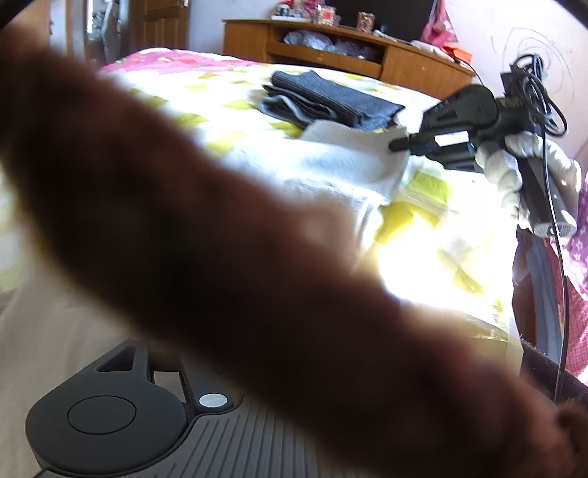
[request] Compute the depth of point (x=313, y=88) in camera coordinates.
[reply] 38.5 cm
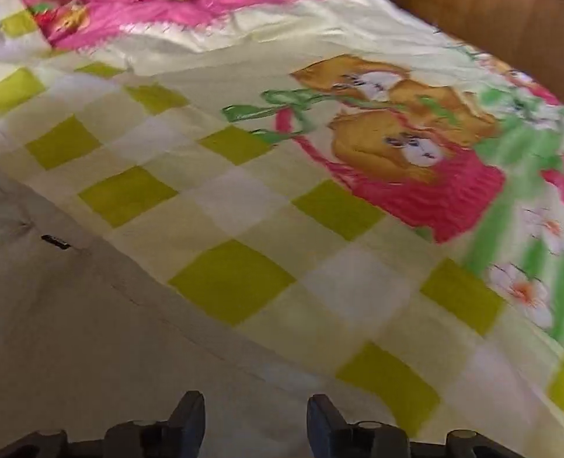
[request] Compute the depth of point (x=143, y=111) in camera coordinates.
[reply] 39.1 cm
